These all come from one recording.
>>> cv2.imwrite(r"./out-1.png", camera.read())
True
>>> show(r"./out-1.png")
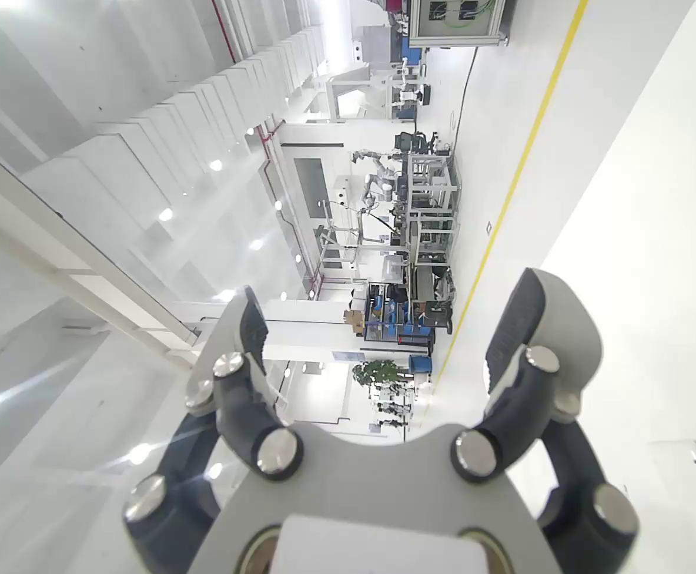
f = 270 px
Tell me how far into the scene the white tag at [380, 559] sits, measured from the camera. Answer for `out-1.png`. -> 0.05 m
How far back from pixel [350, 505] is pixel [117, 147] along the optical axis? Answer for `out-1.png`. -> 2.91 m
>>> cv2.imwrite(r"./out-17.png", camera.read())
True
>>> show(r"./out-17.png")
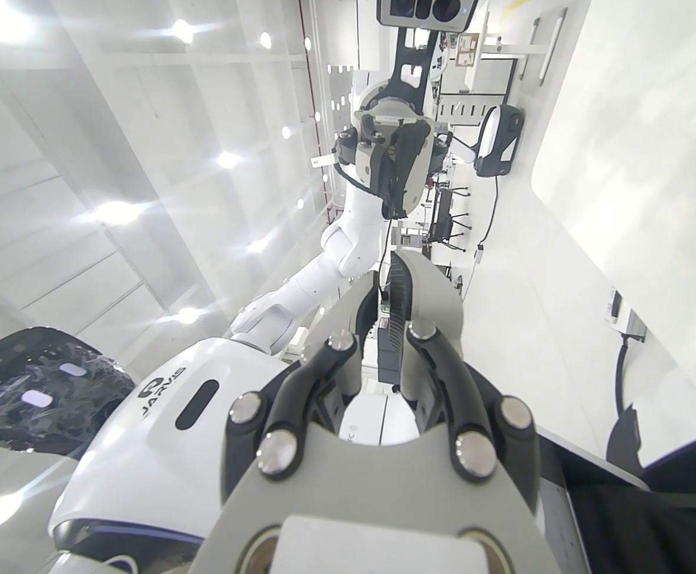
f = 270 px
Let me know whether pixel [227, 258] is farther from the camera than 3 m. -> yep
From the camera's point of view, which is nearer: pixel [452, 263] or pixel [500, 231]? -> pixel [500, 231]
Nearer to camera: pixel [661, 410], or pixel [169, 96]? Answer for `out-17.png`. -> pixel [661, 410]
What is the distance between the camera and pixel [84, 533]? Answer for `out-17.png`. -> 0.36 m
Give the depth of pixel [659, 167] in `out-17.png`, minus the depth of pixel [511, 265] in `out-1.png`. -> -1.88 m
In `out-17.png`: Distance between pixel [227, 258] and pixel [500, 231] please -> 4.58 m
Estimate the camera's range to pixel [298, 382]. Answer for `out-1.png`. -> 7.63 m
